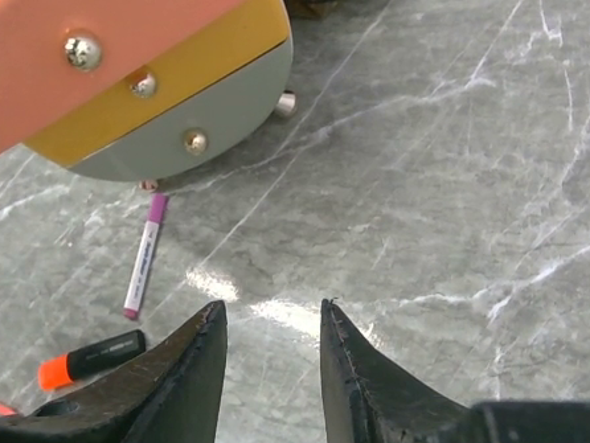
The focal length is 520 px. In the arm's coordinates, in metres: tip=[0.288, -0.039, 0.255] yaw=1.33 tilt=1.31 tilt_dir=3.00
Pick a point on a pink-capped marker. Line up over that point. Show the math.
Pink-capped marker: pixel (156, 201)
Spot straight below the gripper: (408, 411)
Error right in the image ~ -0.223 m
Error up in the image ~ 0.204 m
Image right, in the arm's axes = (cos(yaw), sin(yaw)) = (cos(1.33), sin(1.33)) = (0.238, 0.971)
Image up, in the arm's axes = (-sin(yaw), cos(yaw)) = (-0.971, 0.238)
Move = error right * image right + error up * image up = -0.223 * (0.238, 0.971) + 0.204 * (-0.971, 0.238) = (-0.251, -0.168) m
Target = tip + move = (0.288, -0.039) + (-0.251, -0.168) = (0.037, -0.207) m
Length of the move = sqrt((-0.251)**2 + (-0.168)**2) = 0.302 m
Lined up to begin with (within 0.02 m)? 0.302 >= 0.02, so no
